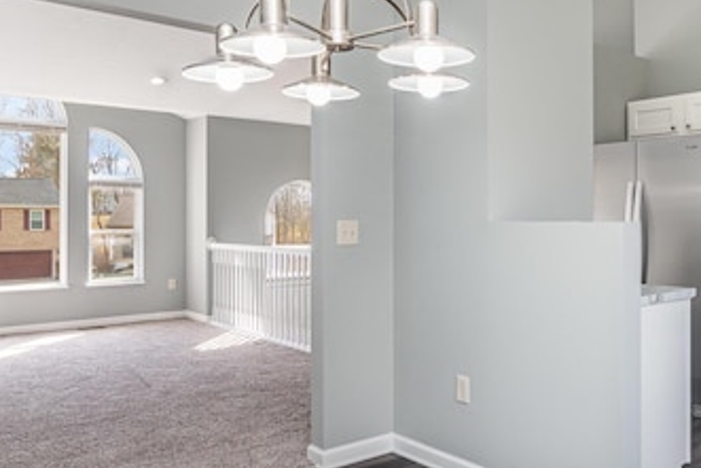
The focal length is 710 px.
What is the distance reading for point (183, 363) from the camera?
6.33 metres

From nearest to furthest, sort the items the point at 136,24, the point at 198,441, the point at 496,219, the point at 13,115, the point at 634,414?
1. the point at 634,414
2. the point at 496,219
3. the point at 198,441
4. the point at 136,24
5. the point at 13,115

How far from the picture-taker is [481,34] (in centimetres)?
309

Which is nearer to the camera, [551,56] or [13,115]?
[551,56]

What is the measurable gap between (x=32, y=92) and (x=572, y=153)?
584cm

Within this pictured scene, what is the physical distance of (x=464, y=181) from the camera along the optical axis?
3.21 m

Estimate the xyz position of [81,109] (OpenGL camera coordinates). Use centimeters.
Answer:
(-287, 139, -831)

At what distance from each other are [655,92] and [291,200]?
5.32 meters

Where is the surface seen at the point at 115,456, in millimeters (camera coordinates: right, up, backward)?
(-1161, -1126, -3908)

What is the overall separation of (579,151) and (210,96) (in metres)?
5.24

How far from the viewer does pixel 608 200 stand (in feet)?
14.7

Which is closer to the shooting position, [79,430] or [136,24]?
[79,430]

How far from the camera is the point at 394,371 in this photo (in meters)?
3.70

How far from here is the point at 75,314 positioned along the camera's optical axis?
8423mm

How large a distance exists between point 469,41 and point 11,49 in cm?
448

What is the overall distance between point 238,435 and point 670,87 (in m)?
3.83

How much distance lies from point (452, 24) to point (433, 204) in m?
0.86

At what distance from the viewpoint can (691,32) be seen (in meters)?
4.80

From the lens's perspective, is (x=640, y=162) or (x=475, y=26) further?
(x=640, y=162)

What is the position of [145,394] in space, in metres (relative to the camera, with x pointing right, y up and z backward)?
(-1.37, -1.10, -5.23)

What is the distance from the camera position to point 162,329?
8195 mm

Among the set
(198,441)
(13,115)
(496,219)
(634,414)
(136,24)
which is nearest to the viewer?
(634,414)

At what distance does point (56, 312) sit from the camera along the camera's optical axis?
8.33m
